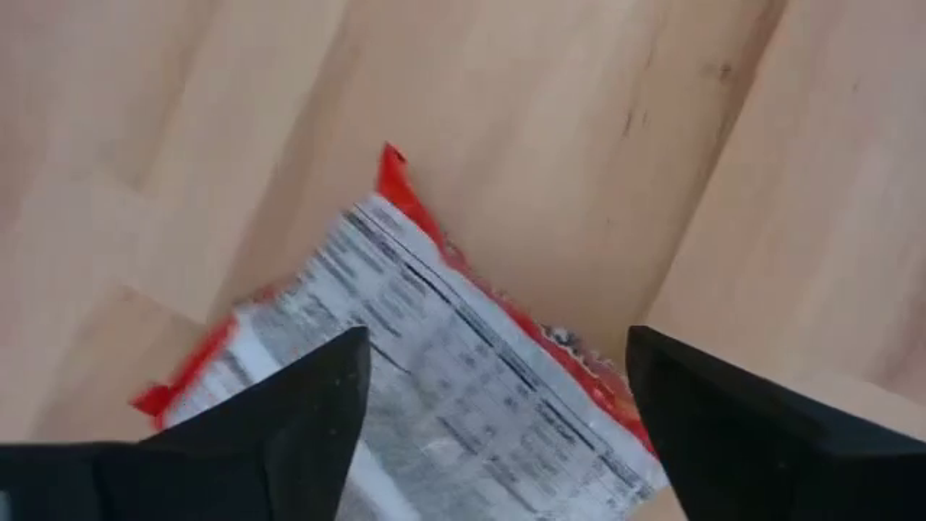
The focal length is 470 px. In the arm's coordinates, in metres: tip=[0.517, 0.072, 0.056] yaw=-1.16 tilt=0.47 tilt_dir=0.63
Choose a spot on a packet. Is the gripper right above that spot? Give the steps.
Packet: pixel (434, 391)
Spot straight below the gripper: (506, 333)
Error right in the image ≈ -0.024 m
Error up in the image ≈ -0.021 m
Image right, in the arm's axes = (cos(yaw), sin(yaw)) = (cos(-1.16), sin(-1.16)) = (0.399, -0.917)
Image up, in the arm's axes = (-sin(yaw), cos(yaw)) = (0.917, 0.399)
Move = error right × image right + error up × image up = -0.024 × (0.399, -0.917) + (-0.021) × (0.917, 0.399) = (-0.029, 0.014) m
Target = tip + move = (0.517, 0.072) + (-0.029, 0.014) = (0.488, 0.086) m
Distance to move = √((-0.029)² + 0.014²) = 0.032 m
Lined up (within 0.02 m)? 0.032 ≥ 0.02, so no
